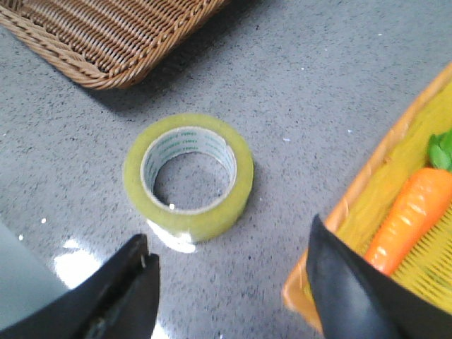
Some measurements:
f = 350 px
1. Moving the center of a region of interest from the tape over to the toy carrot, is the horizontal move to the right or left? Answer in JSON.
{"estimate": "right"}
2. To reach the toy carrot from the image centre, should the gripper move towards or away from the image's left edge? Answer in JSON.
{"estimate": "away from"}
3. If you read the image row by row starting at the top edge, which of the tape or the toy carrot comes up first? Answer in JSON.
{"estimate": "the tape"}
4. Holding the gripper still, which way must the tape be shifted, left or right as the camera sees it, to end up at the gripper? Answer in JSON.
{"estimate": "right"}
